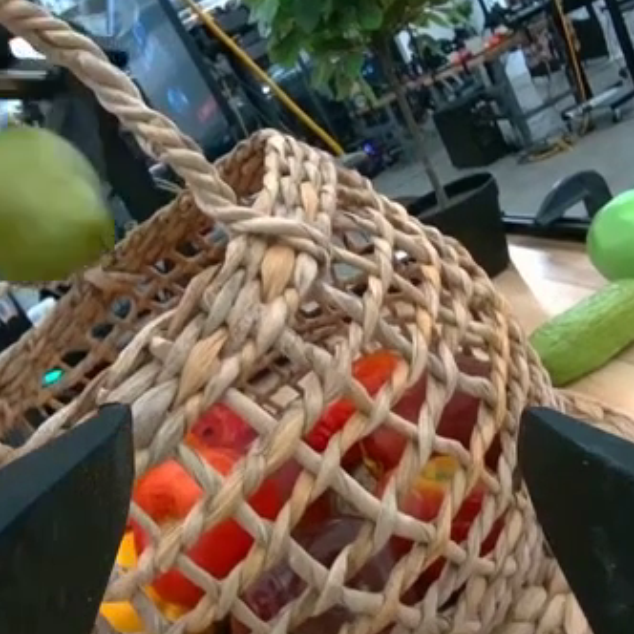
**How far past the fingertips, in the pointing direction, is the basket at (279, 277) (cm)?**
8.8

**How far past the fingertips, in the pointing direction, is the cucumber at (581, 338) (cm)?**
30.9

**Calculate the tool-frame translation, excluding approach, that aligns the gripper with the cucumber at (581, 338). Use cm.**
right by 20.5, down by 10.9

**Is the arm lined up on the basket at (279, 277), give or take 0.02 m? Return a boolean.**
True

